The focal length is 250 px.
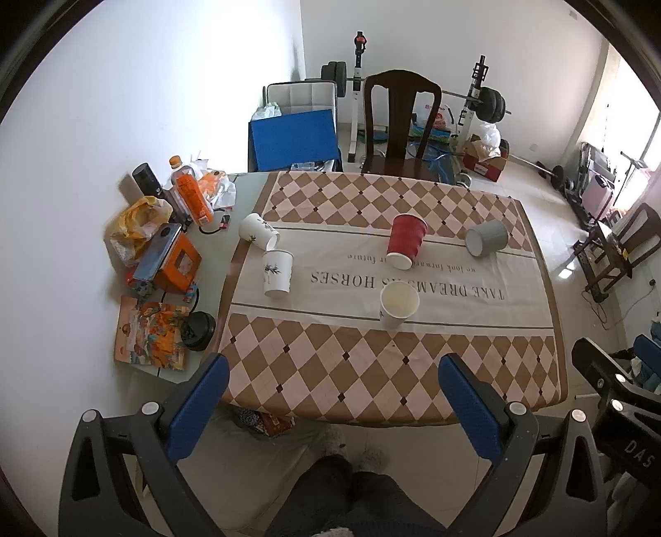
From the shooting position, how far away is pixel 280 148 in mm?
1164

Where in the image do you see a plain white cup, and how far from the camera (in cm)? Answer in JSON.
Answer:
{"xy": [398, 304], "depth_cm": 44.9}

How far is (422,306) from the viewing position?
1.747 ft

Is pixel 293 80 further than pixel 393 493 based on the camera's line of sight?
Yes

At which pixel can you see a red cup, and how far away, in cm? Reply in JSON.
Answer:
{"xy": [406, 245], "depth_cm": 53.8}

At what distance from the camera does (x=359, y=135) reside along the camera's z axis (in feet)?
7.087

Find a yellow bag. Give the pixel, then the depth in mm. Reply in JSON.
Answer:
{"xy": [139, 223], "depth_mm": 471}

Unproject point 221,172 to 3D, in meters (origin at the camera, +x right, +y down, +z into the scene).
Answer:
(-0.367, -0.354, 0.726)

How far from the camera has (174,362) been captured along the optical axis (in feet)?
1.478

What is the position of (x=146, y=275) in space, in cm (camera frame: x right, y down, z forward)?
(-39.9, -0.9, 43.8)

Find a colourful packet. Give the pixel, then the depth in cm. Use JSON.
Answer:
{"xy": [149, 335], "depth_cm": 45.2}

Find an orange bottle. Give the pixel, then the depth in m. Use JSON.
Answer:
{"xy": [191, 191], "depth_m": 0.558}

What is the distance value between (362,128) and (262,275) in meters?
2.172

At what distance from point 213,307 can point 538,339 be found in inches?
31.79

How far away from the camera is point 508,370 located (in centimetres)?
44.4

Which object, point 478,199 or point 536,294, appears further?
point 478,199

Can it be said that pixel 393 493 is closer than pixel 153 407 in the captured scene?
No

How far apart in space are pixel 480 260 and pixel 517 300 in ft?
0.495

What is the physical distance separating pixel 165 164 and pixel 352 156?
1.672 m

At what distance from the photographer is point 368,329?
1.678ft

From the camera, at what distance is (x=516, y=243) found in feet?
2.022

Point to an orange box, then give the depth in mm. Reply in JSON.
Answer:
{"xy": [176, 264], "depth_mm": 505}

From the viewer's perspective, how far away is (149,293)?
1.822ft
